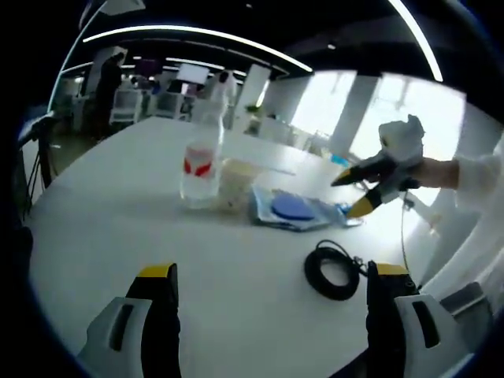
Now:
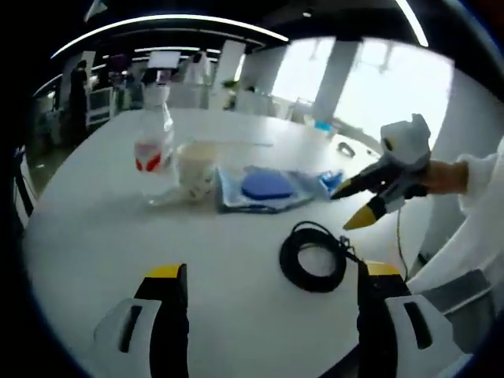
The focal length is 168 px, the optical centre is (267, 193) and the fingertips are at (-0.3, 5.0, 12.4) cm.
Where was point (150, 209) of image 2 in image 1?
[184, 211]
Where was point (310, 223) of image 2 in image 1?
[330, 242]
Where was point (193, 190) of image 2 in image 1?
[231, 201]
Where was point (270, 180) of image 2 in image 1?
[295, 204]
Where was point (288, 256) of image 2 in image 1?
[312, 267]
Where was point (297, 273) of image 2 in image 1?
[319, 281]
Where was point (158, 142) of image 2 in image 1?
[211, 151]
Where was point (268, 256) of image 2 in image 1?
[292, 267]
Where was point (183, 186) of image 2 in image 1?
[222, 196]
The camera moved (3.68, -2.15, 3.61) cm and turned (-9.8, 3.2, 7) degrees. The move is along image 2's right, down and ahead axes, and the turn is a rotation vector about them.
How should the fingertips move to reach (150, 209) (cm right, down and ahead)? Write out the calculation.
Match in image 1: (184, 211)
Lens distortion: too large to triangulate
Depth by eye ~ 21.2 cm
Right of the camera ~ -18.3 cm
Down from the camera ~ 2.4 cm
From the fingertips = (right, down, depth) - fingertips = (-18.3, 2.4, 21.2) - (-0.3, 5.0, 12.4) = (-18.0, -2.6, 8.8) cm
If I closed now, would that point be between the fingertips? no
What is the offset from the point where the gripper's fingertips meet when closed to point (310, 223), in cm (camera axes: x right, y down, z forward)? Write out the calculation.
Match in image 1: (330, 242)
Lens distortion: too large to triangulate
Depth by eye ~ 27.4 cm
Right of the camera ~ 7.2 cm
Down from the camera ~ 5.0 cm
From the fingertips = (right, down, depth) - fingertips = (7.2, 5.0, 27.4) - (-0.3, 5.0, 12.4) = (7.5, 0.0, 15.0) cm
If I closed now, would that point be between the fingertips? no
